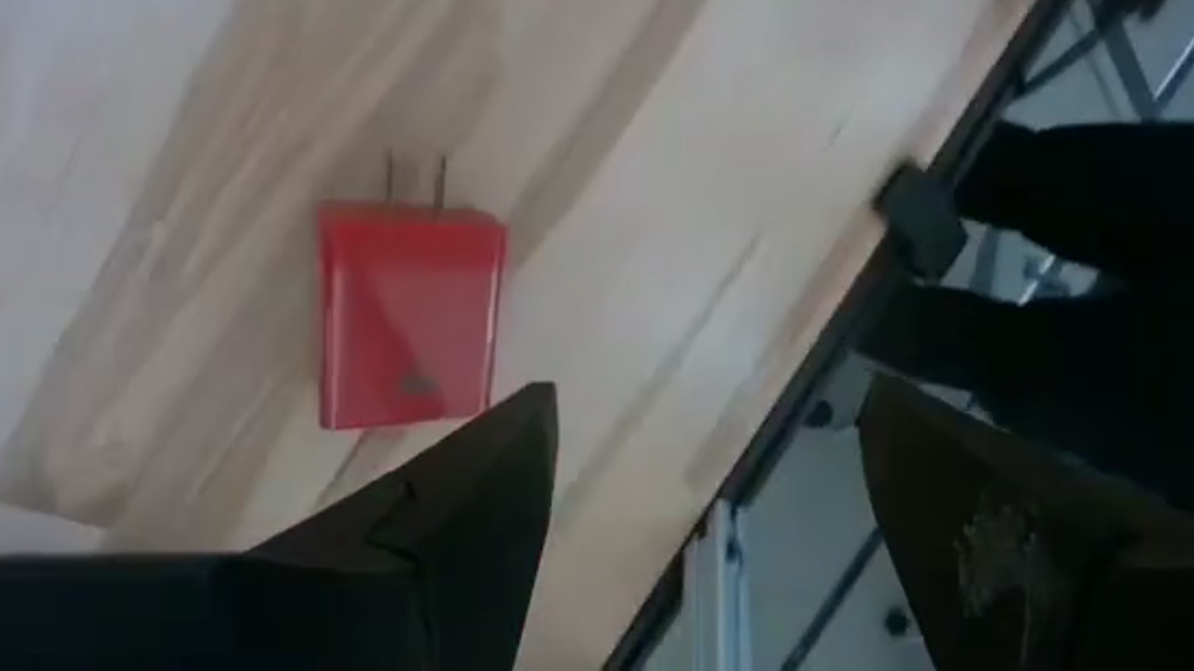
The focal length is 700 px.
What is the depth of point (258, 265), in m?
0.185
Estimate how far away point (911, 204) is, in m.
0.294
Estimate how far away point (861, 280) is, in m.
0.303
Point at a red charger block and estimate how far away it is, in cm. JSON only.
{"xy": [407, 314], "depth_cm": 18.4}
